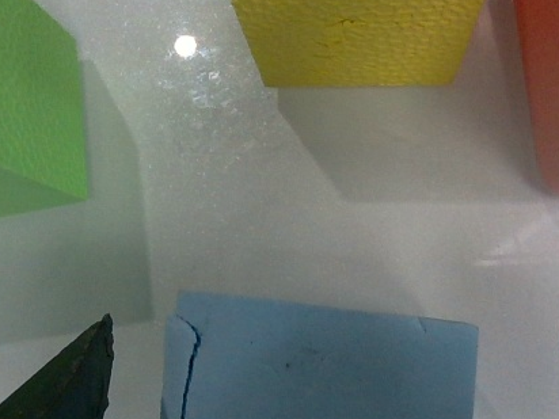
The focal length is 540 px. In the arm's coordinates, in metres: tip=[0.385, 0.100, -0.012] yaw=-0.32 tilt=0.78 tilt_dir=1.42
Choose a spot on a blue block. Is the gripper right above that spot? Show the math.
Blue block: at (314, 408)
Where the gripper would land: (314, 328)
Gap right in the image ≈ 0.000 m
Gap up in the image ≈ -0.015 m
Image right, in the arm's axes = (cos(yaw), sin(yaw)) = (cos(-0.32), sin(-0.32)) = (0.949, -0.315)
Image up, in the arm's axes = (-sin(yaw), cos(yaw)) = (0.315, 0.949)
Move = gap right × image right + gap up × image up = 0.000 × (0.949, -0.315) + (-0.015) × (0.315, 0.949) = (-0.005, -0.014) m
New position = tip + move = (0.385, 0.100) + (-0.005, -0.014) = (0.380, 0.086) m
Distance to move = √((-0.005)² + (-0.014)²) = 0.015 m
Lined up (within 0.02 m)? 0.015 < 0.02, so yes
